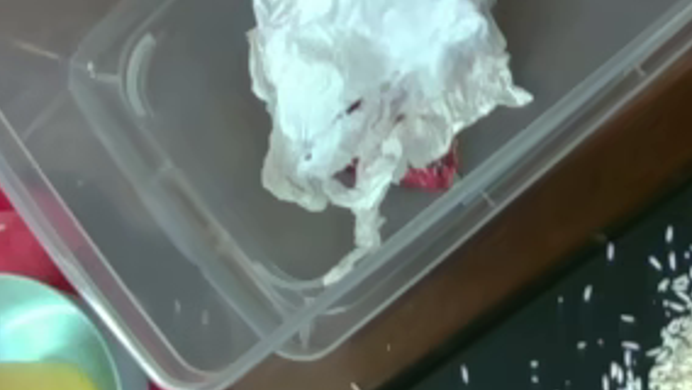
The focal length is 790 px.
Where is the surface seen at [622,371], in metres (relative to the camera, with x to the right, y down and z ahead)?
(0.119, 0.076, 0.326)

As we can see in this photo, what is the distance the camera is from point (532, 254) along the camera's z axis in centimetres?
34.2

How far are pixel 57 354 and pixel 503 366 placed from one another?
196 millimetres

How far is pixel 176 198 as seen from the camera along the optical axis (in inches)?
14.92

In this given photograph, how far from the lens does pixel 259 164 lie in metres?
0.371

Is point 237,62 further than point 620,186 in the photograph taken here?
Yes

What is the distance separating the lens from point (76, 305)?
0.338 m

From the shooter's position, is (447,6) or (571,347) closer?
(447,6)

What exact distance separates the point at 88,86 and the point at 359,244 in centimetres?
15.0

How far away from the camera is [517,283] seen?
0.343 meters

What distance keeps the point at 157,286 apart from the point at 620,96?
20.5 cm

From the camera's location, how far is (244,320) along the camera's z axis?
34.9cm

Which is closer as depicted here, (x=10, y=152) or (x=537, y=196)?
(x=10, y=152)

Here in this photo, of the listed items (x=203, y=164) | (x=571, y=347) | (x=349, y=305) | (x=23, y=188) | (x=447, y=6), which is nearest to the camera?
(x=23, y=188)

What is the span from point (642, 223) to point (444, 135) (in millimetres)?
93

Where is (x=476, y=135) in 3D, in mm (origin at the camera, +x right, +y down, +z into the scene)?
(58, -26, 346)

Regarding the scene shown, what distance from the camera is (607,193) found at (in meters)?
0.335

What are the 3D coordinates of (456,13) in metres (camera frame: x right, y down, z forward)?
(0.044, -0.071, 0.308)

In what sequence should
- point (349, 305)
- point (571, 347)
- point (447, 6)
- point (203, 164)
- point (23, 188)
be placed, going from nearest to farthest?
1. point (23, 188)
2. point (447, 6)
3. point (571, 347)
4. point (349, 305)
5. point (203, 164)

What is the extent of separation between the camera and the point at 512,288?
342 millimetres

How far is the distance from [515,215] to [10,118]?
20.6 centimetres

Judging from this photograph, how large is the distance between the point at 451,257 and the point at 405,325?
1.46 inches

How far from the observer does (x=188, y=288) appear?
0.324m
